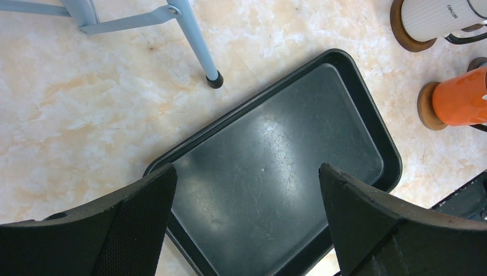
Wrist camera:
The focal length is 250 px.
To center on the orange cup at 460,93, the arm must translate right.
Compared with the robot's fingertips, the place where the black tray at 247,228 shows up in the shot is lower.
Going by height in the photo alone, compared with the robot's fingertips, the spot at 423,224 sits lower.
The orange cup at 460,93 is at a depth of 0.394 metres.
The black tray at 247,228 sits 0.332 metres from the camera.
